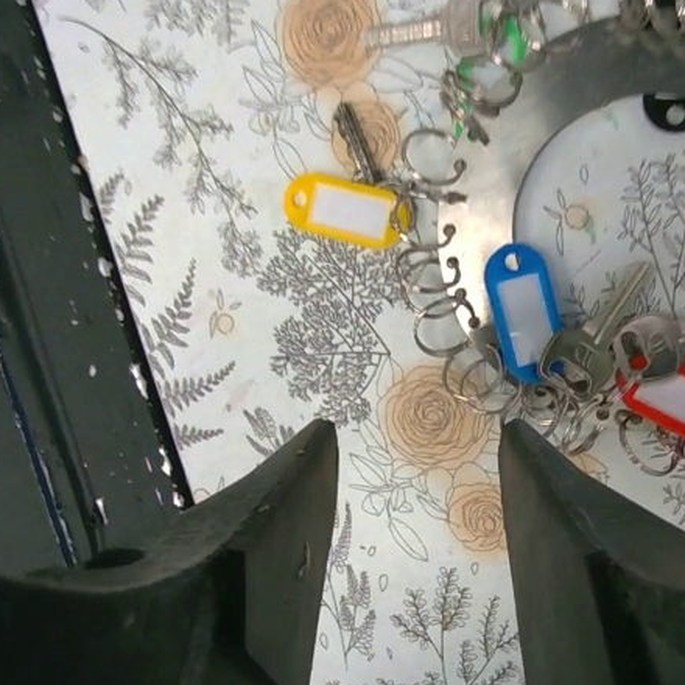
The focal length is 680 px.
> In a horizontally flipped copy of this image, which side of the blue-tagged key at (522, 296) would the yellow tag at (338, 209) be on, left or right?
right
> If the image were mirrored left-to-right, which side would the yellow tag at (338, 209) be on relative to the bare silver key at (453, 27), left or right?
right
> Which way does the blue-tagged key at (522, 296) travel if it's shoved outward, away from the photo's middle, left or right?
right
